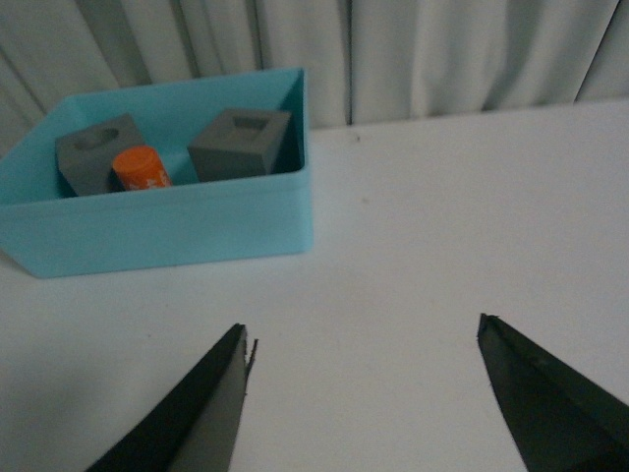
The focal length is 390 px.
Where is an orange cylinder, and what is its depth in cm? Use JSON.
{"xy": [139, 167], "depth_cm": 38.5}
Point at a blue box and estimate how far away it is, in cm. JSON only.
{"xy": [57, 233], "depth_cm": 36.4}
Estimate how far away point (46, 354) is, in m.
0.356
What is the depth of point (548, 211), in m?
0.401
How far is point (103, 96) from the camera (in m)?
0.505
